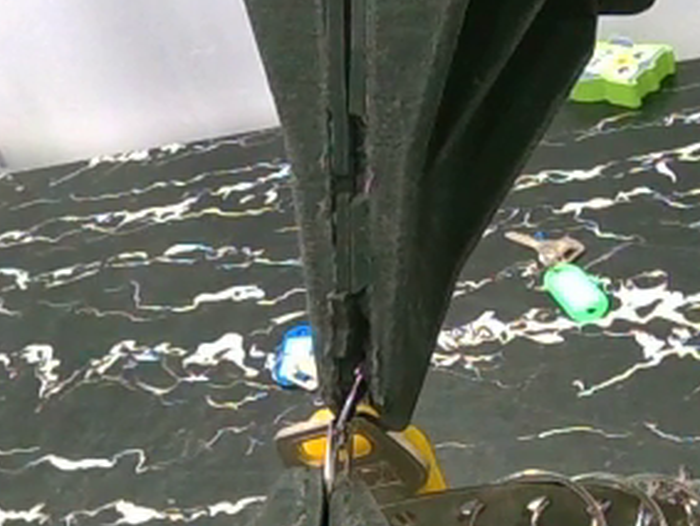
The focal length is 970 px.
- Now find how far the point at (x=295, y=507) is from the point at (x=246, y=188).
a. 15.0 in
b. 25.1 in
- b.
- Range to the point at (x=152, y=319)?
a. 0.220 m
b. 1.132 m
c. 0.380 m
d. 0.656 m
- d.
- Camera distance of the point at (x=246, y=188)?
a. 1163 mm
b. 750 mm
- b.
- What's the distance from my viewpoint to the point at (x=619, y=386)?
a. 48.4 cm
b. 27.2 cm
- a.
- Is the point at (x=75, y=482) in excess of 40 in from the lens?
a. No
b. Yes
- a.
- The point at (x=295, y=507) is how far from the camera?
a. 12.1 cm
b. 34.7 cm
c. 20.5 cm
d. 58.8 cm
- a.
